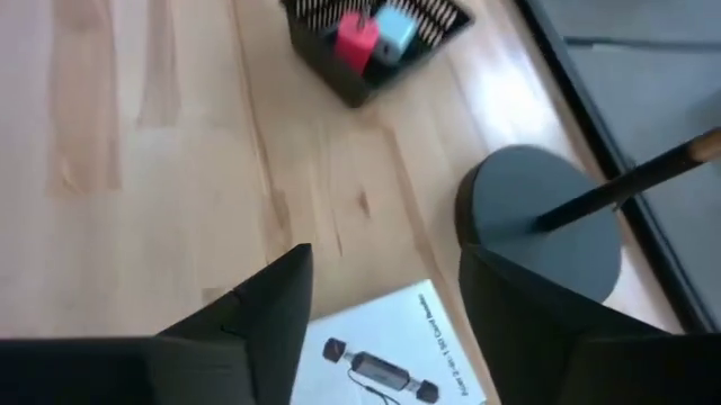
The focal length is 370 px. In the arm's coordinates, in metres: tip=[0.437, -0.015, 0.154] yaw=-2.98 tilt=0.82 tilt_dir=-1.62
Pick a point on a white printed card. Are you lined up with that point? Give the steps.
White printed card: pixel (377, 362)
Where the gripper would land, going straight down: (328, 320)
Gap right in the picture ≈ 0.032 m
Gap up in the picture ≈ -0.023 m
Picture right, in the arm's axes = (cos(yaw), sin(yaw)) = (cos(-2.98), sin(-2.98)) = (-0.987, -0.161)
Picture up, in the arm's axes = (-sin(yaw), cos(yaw)) = (0.161, -0.987)
Move = gap right · picture right + gap up · picture up = 0.032 · (-0.987, -0.161) + (-0.023) · (0.161, -0.987) = (-0.035, 0.018) m
New position = tip + move = (0.437, -0.015) + (-0.035, 0.018) = (0.402, 0.003) m
Length of the move = √((-0.035)² + 0.018²) = 0.039 m
Lined up (within 0.02 m)? 0.039 ≥ 0.02, so no
